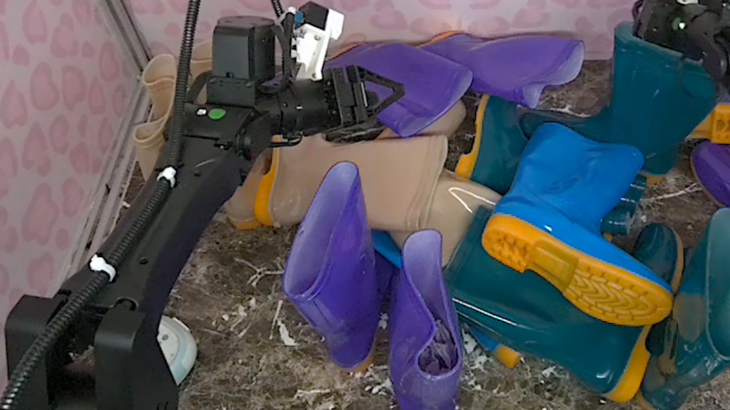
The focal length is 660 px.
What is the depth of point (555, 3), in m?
1.18
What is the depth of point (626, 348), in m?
0.82
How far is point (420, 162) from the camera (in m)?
0.95
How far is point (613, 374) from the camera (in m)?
0.81
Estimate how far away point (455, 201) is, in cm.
91.8
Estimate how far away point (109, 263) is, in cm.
46.7
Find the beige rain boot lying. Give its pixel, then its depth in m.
(408, 185), 0.944 m
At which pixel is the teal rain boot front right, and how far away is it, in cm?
(713, 290), 65.3 cm
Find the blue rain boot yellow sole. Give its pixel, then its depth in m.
(559, 181), 0.924 m
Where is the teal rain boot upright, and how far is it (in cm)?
(662, 100), 102.7 cm
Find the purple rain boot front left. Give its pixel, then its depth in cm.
(339, 287), 68.1 cm
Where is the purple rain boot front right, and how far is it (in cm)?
(424, 306), 65.2 cm
